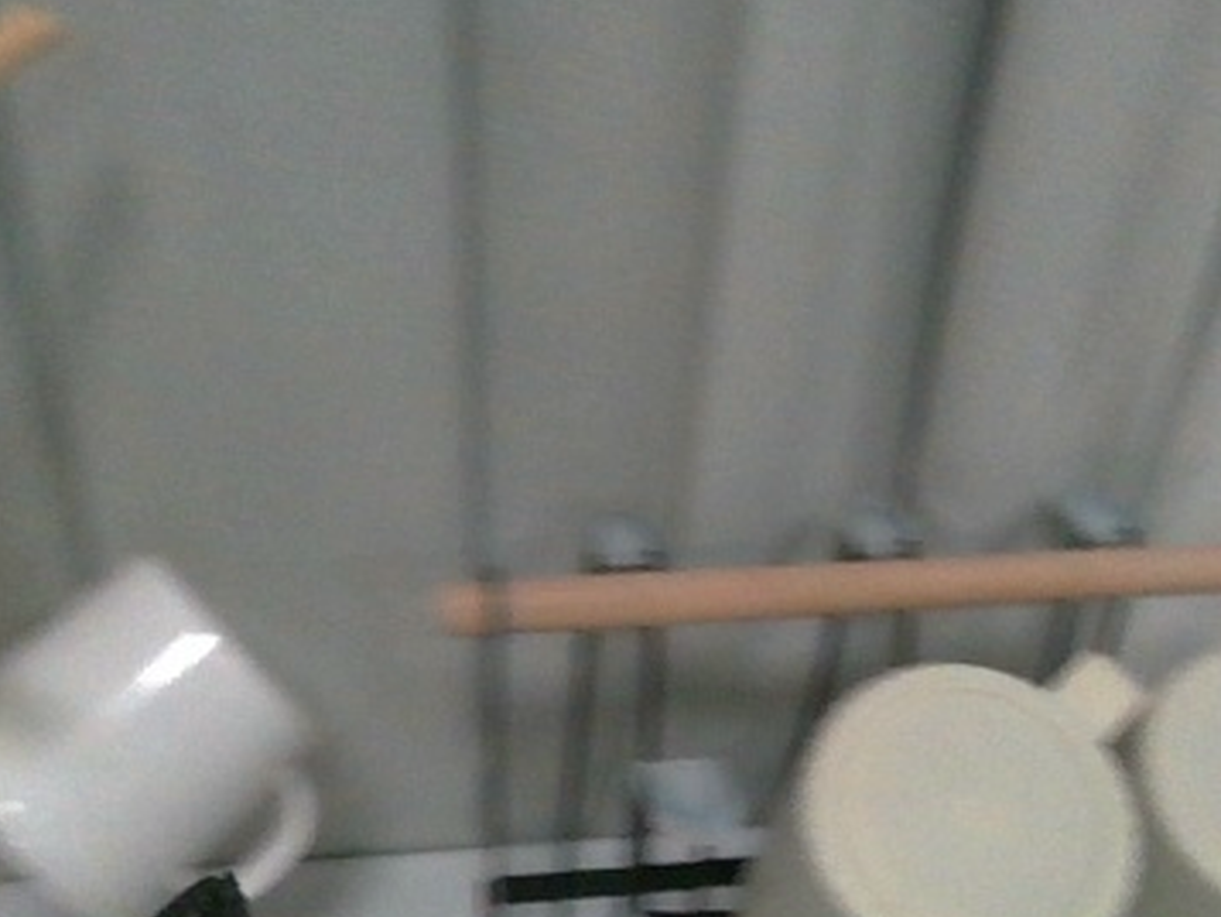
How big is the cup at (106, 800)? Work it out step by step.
Real size ≈ 6.7 cm
Edge pixels: (28, 875), (251, 664)
Size in pixels = sqrt((251 - 28)^2 + (875 - 664)^2) = 307 px
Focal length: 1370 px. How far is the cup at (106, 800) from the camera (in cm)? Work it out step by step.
Depth = focal length * real size / size in pixels = 1370 * 6.7 / 307 = 29.9 cm
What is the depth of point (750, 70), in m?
0.317
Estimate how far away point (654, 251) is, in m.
0.355
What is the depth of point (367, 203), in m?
0.322
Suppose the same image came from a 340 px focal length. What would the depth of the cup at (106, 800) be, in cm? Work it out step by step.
Depth = focal length * real size / size in pixels = 340 * 6.7 / 307 = 7.4 cm
